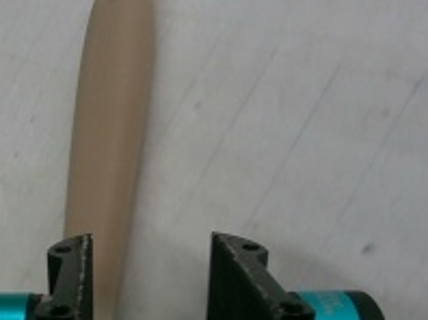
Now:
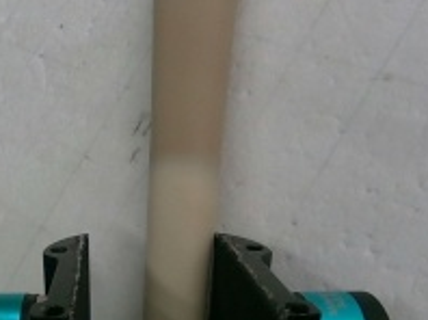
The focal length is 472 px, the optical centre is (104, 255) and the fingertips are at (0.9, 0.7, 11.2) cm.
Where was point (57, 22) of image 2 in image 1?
[13, 151]
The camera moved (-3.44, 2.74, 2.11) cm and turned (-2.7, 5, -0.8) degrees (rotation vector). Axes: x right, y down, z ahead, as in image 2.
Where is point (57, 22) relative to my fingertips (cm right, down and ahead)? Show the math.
In image 1: (13, 151)
Lens distortion: small
Without the rotation = (13, 151) rotated by (2.7, -5, 0.8) degrees = (-30, 123)
Shift in y = 123 - 22 = 101 px
Pixels from centre = 123 - 255 = -132 px
Depth = (focal length * move down - pixels from centre * move ahead) / shift = (472 * 2.74 - (-132) * 2.11) / 101 = (1293.28 - (-278.52)) / 101 = 1571.8 / 101 = 15.6 cm
Right of the camera = (x - centre x) * depth / focal length = (57 - 104) * 15.6 / 472 = -1.6 cm
Down from the camera = (y - centre y) * depth / focal length = (22 - 255) * 15.6 / 472 = -7.7 cm
Offset = (right, down, depth) - fingertips = (-1.6, -7.7, 15.6) - (0.9, 0.7, 11.2) = (-2.5, -8.4, 4.4) cm
Between the fingers? no
